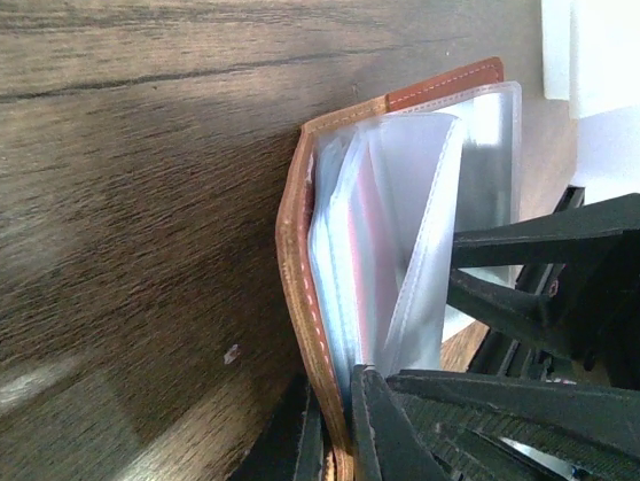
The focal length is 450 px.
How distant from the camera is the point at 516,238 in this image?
13.9cm

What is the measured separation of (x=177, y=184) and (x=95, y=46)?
1.13 inches

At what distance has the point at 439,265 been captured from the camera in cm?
11.9

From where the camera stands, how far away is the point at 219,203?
0.103 metres

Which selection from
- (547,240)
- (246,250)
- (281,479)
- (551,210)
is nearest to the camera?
(281,479)

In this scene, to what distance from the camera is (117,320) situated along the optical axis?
8.6 centimetres

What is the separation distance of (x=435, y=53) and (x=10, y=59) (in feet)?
0.543

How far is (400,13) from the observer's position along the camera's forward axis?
0.165m

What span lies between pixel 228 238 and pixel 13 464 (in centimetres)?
5.6

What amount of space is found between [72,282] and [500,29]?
0.276m

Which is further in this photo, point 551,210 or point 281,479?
point 551,210

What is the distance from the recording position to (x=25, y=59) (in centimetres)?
7.0

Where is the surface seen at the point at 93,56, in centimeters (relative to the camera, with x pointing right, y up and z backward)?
(-3.9, 3.2, -7.8)

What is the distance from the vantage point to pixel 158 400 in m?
0.094

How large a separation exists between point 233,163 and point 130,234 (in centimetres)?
3.0

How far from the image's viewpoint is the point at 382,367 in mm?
108

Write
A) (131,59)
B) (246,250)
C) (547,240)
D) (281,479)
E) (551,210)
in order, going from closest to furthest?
(281,479) < (131,59) < (246,250) < (547,240) < (551,210)

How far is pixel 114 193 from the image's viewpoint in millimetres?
83

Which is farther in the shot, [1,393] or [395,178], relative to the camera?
[395,178]

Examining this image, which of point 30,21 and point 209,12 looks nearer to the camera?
point 30,21

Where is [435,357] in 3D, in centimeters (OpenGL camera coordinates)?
(3.3, -3.3, -12.6)

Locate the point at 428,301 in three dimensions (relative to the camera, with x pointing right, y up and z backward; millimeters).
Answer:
(28, -16, -117)
